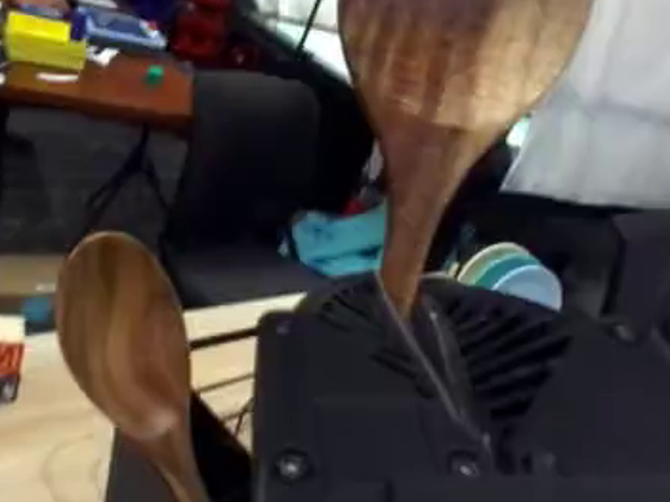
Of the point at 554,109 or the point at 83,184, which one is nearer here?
the point at 554,109

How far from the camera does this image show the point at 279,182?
172.5cm

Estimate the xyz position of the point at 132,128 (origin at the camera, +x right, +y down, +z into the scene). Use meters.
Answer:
(-1.100, -0.665, 3.660)

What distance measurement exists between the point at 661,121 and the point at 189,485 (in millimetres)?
1862

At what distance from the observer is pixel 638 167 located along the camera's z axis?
1953mm

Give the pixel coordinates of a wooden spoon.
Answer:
(460,12)

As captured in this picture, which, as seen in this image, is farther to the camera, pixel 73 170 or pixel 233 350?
pixel 73 170

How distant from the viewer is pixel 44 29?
5.253 ft

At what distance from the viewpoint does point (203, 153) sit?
61.52 inches

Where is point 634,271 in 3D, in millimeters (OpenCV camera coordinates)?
(594, 41, 1495)

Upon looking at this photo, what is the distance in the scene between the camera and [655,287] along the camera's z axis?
153.8 cm

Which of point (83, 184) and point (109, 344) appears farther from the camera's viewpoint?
point (83, 184)

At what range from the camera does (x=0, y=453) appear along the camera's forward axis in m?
0.466

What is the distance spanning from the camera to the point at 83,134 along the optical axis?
11.040ft

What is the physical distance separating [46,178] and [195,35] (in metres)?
1.433

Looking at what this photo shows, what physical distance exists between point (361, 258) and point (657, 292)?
1112 millimetres

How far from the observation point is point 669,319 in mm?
1549

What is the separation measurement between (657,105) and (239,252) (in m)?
1.128
